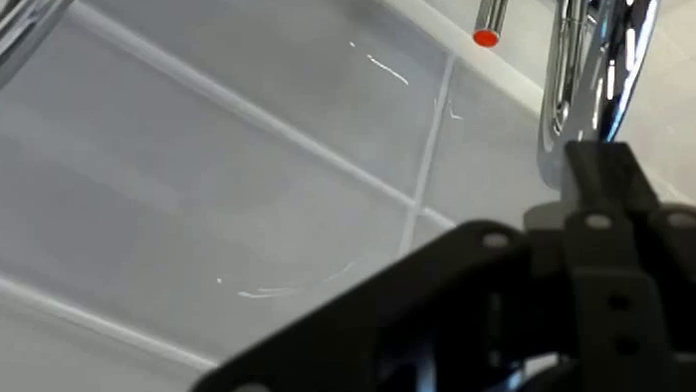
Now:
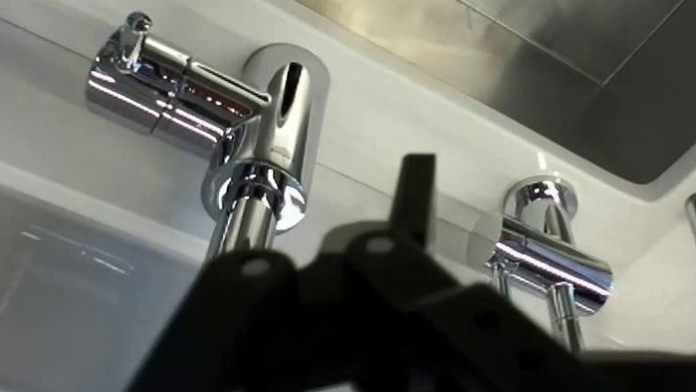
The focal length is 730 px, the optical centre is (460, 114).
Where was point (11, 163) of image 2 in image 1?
out of view
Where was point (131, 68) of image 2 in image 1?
out of view
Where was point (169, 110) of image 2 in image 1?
out of view
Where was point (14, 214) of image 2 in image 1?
out of view
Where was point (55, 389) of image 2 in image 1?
out of view
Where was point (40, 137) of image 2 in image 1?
out of view
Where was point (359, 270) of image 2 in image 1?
on the gripper
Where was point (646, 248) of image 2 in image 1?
out of view
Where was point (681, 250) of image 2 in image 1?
out of view
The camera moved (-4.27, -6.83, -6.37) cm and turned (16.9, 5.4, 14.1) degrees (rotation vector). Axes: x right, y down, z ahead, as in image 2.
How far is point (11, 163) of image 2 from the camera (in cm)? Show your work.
Match in image 1: out of view, so can't triangulate
Depth ≈ 36.0 cm
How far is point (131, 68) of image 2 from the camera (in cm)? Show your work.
Match in image 1: out of view, so can't triangulate
Depth ≈ 35.0 cm
